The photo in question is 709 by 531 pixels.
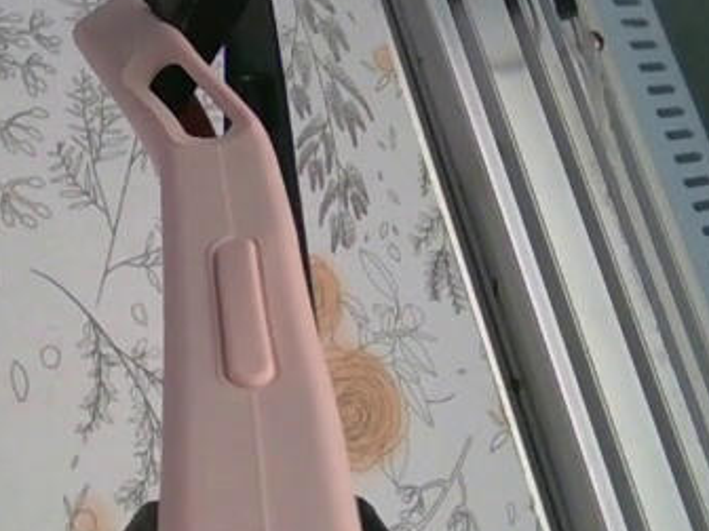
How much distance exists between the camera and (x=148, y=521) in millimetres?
82

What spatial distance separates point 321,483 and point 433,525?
25.5 centimetres

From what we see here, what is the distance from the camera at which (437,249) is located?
0.340 meters

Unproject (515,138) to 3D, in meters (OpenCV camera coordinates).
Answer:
(0.063, -0.051, 0.371)

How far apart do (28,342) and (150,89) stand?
0.557 feet

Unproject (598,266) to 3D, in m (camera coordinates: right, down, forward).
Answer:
(0.095, 0.000, 0.378)

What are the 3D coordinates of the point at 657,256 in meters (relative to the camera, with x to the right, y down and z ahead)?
(0.120, -0.004, 0.387)

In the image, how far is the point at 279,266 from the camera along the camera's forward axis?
7.7 cm

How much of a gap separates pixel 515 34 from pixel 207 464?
35.2 centimetres

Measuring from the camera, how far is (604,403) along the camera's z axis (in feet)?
1.164

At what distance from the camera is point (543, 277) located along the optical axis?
1.190ft

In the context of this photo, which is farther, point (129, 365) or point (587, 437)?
point (587, 437)

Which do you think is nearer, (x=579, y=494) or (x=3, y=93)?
(x=3, y=93)

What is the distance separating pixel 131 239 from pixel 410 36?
0.147 meters

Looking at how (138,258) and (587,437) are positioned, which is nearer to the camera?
(138,258)

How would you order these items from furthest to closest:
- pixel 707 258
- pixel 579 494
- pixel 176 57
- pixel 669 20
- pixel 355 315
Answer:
1. pixel 669 20
2. pixel 707 258
3. pixel 579 494
4. pixel 355 315
5. pixel 176 57

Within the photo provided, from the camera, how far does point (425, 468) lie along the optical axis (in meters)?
0.311

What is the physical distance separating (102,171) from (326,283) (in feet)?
0.275

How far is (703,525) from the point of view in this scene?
363 millimetres

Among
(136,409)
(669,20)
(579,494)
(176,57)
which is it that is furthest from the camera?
(669,20)

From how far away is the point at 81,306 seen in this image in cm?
26.7

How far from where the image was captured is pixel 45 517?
246mm

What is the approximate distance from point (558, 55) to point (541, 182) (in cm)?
6.3
